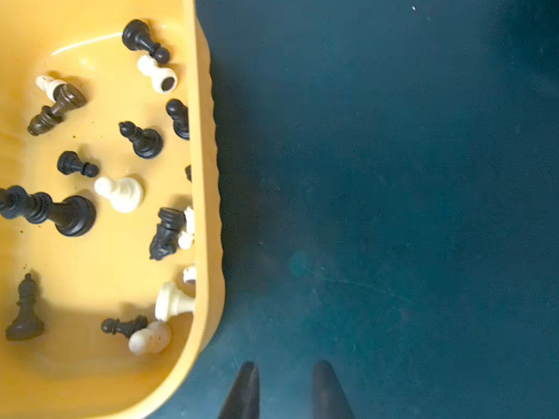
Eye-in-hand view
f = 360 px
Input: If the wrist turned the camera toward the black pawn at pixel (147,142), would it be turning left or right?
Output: left
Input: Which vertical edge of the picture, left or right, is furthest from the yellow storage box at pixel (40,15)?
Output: right
